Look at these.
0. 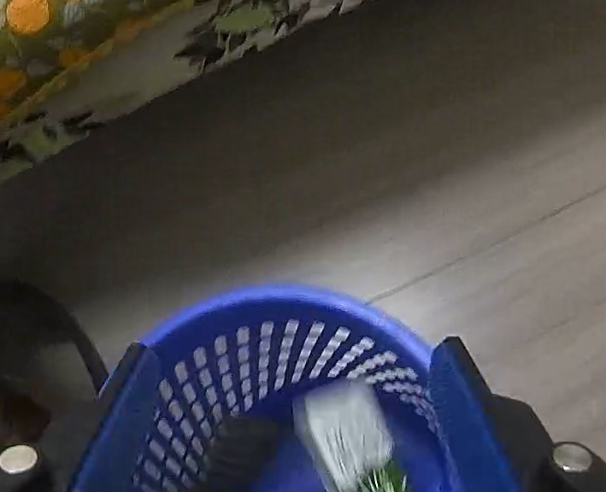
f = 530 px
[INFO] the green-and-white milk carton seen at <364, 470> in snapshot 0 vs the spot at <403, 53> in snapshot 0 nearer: green-and-white milk carton seen at <364, 470> in snapshot 0
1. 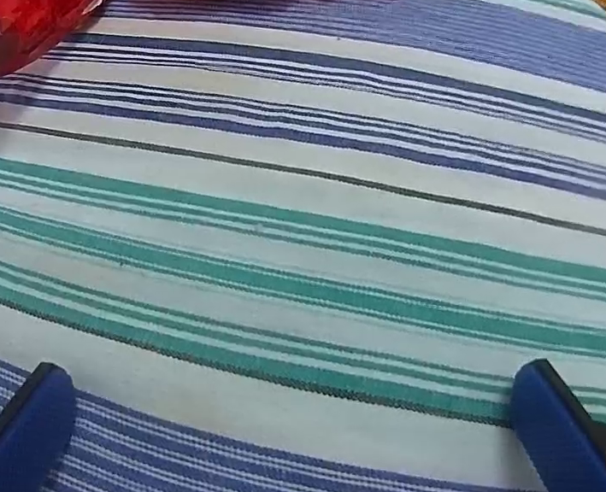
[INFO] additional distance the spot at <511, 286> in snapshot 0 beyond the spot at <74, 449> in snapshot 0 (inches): 18
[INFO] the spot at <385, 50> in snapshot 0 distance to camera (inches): 28
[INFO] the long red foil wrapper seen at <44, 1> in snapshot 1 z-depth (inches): 6
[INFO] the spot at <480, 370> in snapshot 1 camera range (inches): 5
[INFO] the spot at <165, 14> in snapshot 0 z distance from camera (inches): 15
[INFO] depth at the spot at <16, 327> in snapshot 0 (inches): 27
